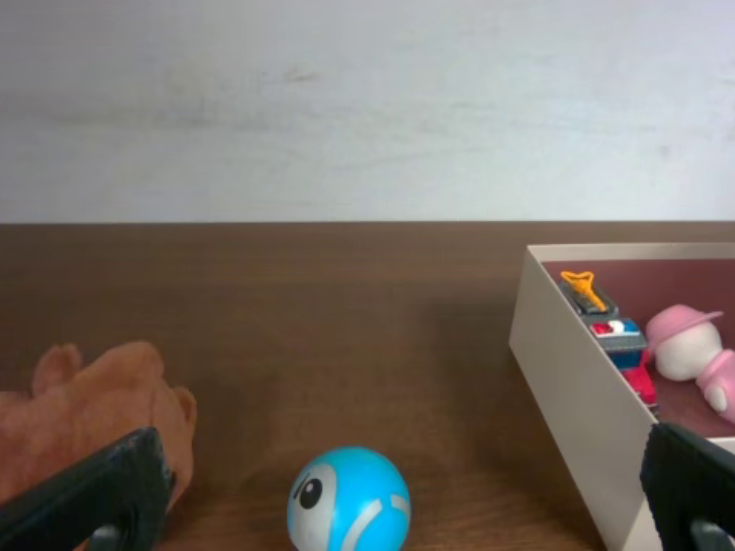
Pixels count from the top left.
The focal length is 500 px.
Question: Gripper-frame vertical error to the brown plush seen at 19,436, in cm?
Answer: down: 9 cm

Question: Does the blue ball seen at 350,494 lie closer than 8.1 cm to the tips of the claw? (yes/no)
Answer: no

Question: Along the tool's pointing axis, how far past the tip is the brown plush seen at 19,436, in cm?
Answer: 10 cm

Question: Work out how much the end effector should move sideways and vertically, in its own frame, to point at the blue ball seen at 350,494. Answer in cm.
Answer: left: 3 cm and down: 11 cm

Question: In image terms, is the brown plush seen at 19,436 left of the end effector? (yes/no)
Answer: yes

